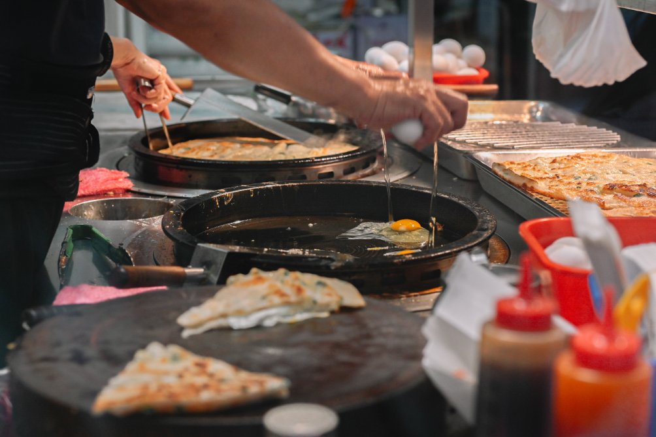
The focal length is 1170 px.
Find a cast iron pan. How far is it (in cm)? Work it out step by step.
Pixel: (322, 225)
Endpoints: (162, 223), (490, 236)
Apparent span = √((490 - 162)² + (236 - 223)²) = 328 px
True span ≈ 45.1 cm
Depth = focal length · true span / apparent span = 1170 · 45.1 / 328 = 160.9 cm
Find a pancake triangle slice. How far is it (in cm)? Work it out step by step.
Pixel: (182, 383)
Endpoints: (98, 395), (289, 381)
Apparent span = √((289 - 98)² + (395 - 381)²) = 192 px
True span ≈ 15.7 cm
Depth = focal length · true span / apparent span = 1170 · 15.7 / 192 = 95.7 cm
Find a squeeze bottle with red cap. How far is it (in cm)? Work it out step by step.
Pixel: (518, 365)
Endpoints: (508, 436), (527, 256)
Apparent span = √((527 - 508)² + (436 - 256)²) = 181 px
True span ≈ 13.4 cm
Depth = focal length · true span / apparent span = 1170 · 13.4 / 181 = 86.6 cm
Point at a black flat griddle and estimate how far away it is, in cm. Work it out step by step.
Pixel: (280, 349)
Endpoints: (11, 375), (421, 352)
Apparent span = √((421 - 11)² + (375 - 352)²) = 411 px
True span ≈ 36.8 cm
Depth = focal length · true span / apparent span = 1170 · 36.8 / 411 = 104.8 cm
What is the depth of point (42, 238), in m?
1.582
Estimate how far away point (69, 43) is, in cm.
149.2
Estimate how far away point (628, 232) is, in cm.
124.8
